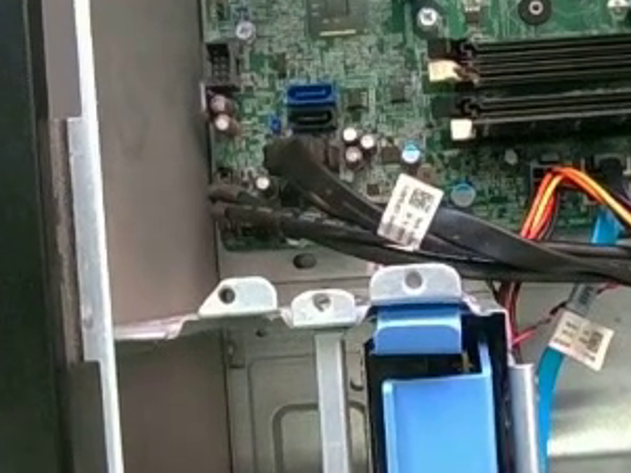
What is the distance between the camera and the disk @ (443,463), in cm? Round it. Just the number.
16

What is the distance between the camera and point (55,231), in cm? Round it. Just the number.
15

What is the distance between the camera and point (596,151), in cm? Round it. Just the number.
28

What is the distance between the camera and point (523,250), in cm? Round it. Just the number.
23

